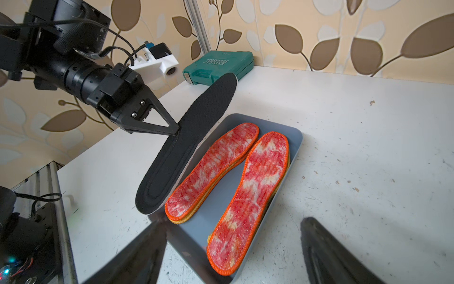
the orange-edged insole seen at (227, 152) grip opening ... 5.7 centimeters
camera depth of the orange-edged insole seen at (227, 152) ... 33.4 centimeters
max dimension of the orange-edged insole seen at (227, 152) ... 24.5 centimeters
